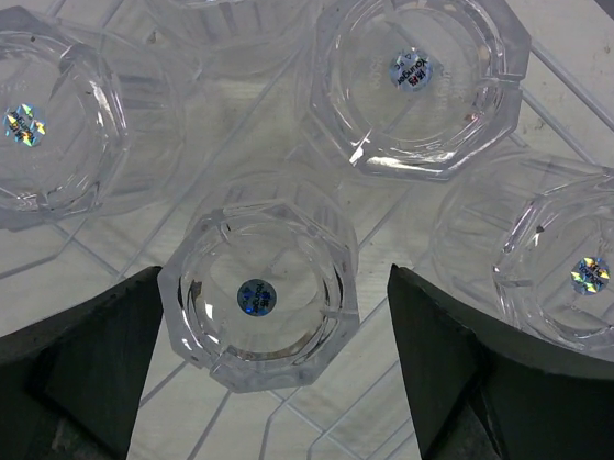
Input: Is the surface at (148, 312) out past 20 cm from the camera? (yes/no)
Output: no
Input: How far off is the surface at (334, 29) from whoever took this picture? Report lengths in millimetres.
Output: It's roughly 121 mm from the lens.
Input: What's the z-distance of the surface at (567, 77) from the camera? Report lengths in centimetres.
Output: Maybe 22.7 cm.
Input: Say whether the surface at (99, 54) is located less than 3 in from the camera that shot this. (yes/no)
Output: no
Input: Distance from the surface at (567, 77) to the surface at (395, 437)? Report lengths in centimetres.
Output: I get 23.6 cm.
